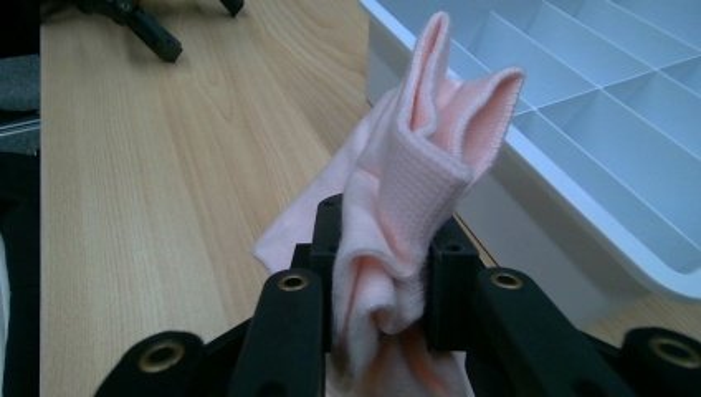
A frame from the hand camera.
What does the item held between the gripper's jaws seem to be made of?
Soft fabric

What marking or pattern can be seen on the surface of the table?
The table has a light wood grain pattern.

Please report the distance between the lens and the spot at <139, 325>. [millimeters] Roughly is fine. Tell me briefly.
It's roughly 180 mm from the lens.

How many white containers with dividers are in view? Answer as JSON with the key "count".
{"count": 1}

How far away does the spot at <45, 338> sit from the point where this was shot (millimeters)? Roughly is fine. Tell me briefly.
About 174 mm from the camera.

